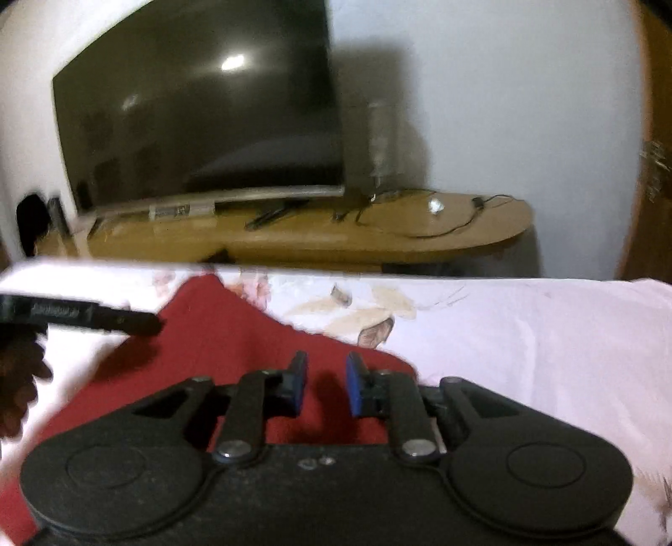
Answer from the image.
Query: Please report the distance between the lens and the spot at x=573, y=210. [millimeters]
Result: approximately 843 millimeters
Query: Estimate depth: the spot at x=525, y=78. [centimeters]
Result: approximately 67.6 centimeters
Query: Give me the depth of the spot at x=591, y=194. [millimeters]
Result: approximately 785 millimeters
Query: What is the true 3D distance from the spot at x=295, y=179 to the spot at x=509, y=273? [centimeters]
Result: approximately 80.0 centimeters
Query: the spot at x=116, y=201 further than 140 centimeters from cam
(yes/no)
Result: no
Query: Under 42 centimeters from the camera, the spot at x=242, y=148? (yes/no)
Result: no
